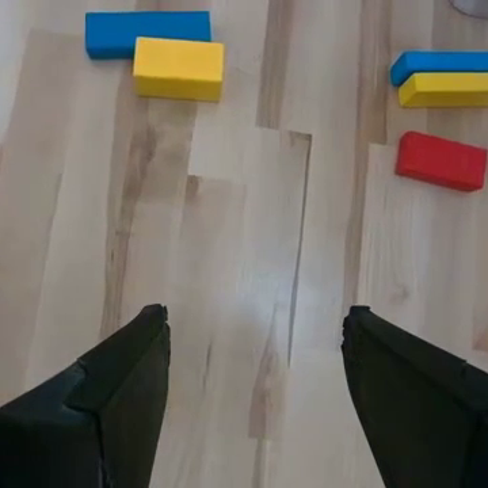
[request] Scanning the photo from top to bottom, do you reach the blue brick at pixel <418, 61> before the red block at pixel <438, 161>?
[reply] yes
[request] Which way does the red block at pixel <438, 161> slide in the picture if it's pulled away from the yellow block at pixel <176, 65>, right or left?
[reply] right
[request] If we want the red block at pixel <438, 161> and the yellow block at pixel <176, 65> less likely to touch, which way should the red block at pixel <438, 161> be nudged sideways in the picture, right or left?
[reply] right
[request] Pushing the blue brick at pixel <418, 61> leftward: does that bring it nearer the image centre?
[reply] yes
